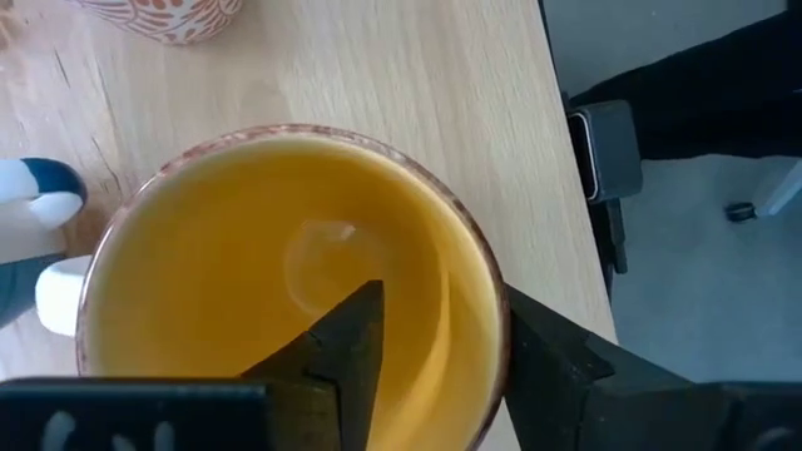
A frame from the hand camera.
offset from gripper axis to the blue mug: Left 14.5 cm; up 1.8 cm
